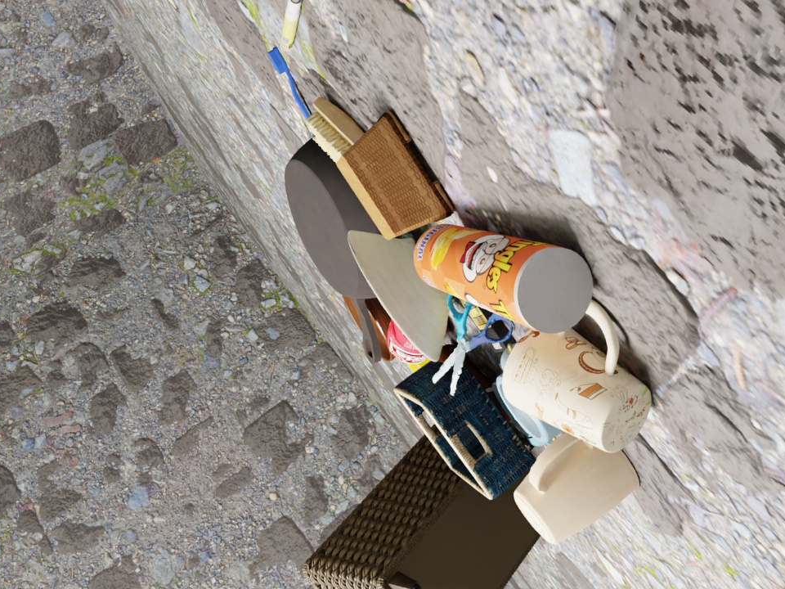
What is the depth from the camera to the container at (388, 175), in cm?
71.4
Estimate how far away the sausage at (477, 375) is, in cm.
102.0
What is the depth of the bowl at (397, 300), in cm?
84.8
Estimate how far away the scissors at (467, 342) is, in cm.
79.8
